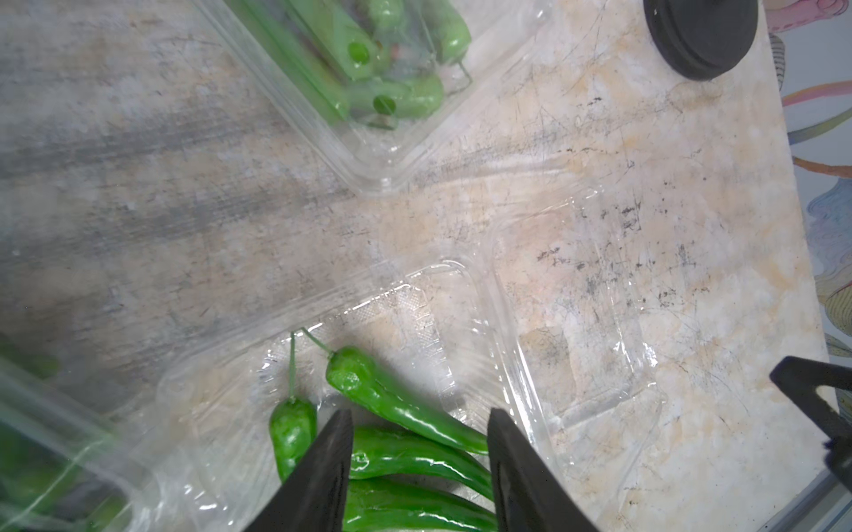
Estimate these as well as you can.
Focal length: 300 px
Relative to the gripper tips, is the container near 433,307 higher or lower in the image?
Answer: Higher
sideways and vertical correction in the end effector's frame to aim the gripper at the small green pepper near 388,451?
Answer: 17 mm to the left; 60 mm down
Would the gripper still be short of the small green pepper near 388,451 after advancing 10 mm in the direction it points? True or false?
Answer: True
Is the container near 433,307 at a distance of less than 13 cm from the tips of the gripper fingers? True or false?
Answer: True
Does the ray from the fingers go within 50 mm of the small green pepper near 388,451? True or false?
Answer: False
